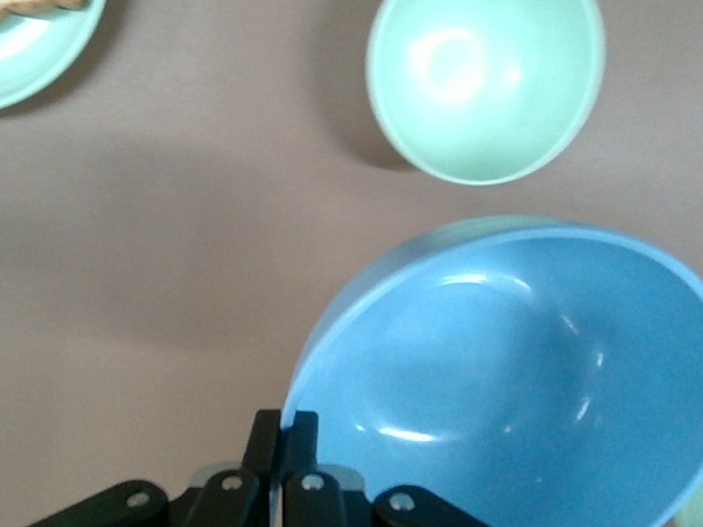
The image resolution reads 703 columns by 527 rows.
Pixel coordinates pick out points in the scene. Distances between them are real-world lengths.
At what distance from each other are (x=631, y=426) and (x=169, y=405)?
310 millimetres

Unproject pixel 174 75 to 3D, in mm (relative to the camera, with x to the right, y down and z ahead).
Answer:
(-111, -118, 328)

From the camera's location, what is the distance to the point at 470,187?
15.03 inches

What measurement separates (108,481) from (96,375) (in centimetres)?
9.0

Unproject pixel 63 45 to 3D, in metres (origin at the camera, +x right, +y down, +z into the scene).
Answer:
(-0.167, -0.126, 0.298)

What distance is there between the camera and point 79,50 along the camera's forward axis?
0.294 m

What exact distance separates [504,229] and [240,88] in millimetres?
251

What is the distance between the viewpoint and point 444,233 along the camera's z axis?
149mm

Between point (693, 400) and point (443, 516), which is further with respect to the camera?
point (693, 400)

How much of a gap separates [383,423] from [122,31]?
275mm

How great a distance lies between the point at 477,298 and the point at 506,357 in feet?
0.088

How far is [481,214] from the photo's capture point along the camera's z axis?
38.8cm

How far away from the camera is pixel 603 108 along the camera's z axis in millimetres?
381

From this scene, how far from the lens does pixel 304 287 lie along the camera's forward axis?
1.250 ft

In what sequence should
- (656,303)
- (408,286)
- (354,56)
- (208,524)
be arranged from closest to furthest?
(208,524), (656,303), (408,286), (354,56)

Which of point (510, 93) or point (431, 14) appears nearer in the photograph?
point (431, 14)

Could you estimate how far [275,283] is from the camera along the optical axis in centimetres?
37.6

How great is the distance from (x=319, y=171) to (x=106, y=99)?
14.2 cm

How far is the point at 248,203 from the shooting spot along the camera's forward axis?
358 millimetres

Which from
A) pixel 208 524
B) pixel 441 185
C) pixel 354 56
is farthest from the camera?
pixel 441 185

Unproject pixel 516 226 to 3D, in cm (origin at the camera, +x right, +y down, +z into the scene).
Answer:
(4.1, -0.9, 13.7)

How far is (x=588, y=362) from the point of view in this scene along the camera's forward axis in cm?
19.5

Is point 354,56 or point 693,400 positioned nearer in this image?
point 693,400
